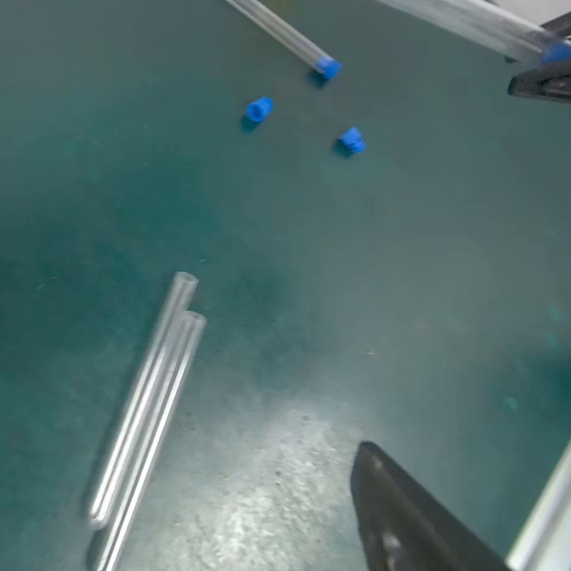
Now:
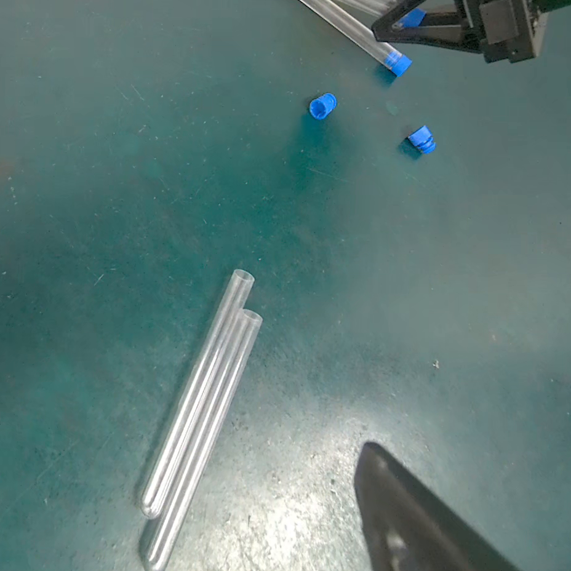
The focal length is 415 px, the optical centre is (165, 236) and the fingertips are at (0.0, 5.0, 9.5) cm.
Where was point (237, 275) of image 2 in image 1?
[180, 277]
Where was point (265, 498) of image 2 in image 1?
[213, 496]
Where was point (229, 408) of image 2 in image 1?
[176, 411]
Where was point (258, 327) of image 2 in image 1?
[202, 328]
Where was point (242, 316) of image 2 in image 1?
[186, 318]
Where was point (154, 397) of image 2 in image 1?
[100, 405]
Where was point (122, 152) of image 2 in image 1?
[60, 158]
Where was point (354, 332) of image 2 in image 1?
[293, 327]
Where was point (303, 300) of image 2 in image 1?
[245, 299]
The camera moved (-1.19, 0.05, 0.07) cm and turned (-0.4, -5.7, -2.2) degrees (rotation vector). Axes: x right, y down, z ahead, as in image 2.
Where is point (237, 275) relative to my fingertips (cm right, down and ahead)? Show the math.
In image 1: (180, 277)
Lens distortion: small
Without the rotation = (180, 277) rotated by (0.4, 5.7, 2.2) degrees = (220, 276)
Parallax in x = 220 − 237 = -17 px
Pixels from centre = 220 − 165 = 55 px
Depth = (focal length × move right − pixels from centre × move ahead) / parallax = (415 × (-1.19) − 55 × 0.07) / (-17) = (-493.85 − 3.85) / (-17) = -497.7 / (-17) = 29.3 cm
Right of the camera ≈ 5.1 cm
Down from the camera ≈ 2.6 cm
From the fingertips = (right, down, depth) − fingertips = (5.1, 2.6, 29.3) − (0.0, 5.0, 9.5) = (5.1, -2.4, 19.8) cm
Between the fingers? no
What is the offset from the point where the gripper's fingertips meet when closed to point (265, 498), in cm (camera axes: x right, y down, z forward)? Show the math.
In image 1: (213, 496)
Lens distortion: small
Without the rotation = (213, 496) rotated by (0.4, 5.7, 2.2) degrees = (245, 498)
Parallax in x = 245 − 265 = -20 px
Pixels from centre = 245 − 165 = 80 px
Depth = (focal length × move right − pixels from centre × move ahead) / parallax = (415 × (-1.19) − 80 × 0.07) / (-20) = (-493.85 − 5.6) / (-20) = -499.45 / (-20) = 25.0 cm
Right of the camera ≈ 6.0 cm
Down from the camera ≈ 14.8 cm
From the fingertips = (right, down, depth) − fingertips = (6.0, 14.8, 25.0) − (0.0, 5.0, 9.5) = (6.0, 9.8, 15.5) cm
Between the fingers? no
